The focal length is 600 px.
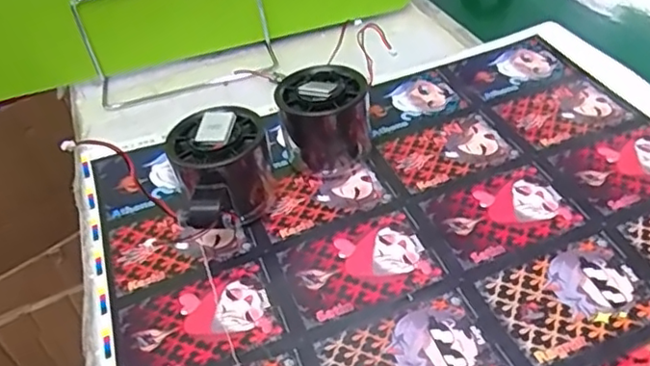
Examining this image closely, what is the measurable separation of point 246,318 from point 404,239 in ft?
0.326

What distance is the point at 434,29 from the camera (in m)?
0.528

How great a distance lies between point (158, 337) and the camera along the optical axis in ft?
1.030

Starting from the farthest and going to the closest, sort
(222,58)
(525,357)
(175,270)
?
(222,58), (175,270), (525,357)

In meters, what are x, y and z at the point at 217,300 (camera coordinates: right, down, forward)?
(-0.058, 0.064, 0.326)

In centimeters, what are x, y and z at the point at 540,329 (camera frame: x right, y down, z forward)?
(10.7, 7.3, 29.1)

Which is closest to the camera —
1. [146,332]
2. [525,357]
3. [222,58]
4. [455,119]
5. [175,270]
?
[525,357]

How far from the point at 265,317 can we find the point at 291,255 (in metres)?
0.043

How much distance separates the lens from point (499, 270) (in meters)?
0.320

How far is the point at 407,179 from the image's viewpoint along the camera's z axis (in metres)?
0.381

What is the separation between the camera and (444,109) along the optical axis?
43.2 centimetres

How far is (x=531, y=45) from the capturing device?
478 millimetres

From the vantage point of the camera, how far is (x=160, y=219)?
15.07 inches

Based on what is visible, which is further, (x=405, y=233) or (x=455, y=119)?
(x=455, y=119)

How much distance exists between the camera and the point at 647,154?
0.372m

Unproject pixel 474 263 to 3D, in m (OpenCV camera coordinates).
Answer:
(0.082, 0.044, 0.326)

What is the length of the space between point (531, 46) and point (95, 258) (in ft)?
1.181

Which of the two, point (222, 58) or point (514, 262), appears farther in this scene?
point (222, 58)

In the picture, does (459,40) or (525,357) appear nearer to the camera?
(525,357)

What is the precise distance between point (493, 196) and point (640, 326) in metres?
0.109

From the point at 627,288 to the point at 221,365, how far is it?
210 mm

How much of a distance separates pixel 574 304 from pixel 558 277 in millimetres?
18

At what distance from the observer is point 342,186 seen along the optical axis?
0.385 m
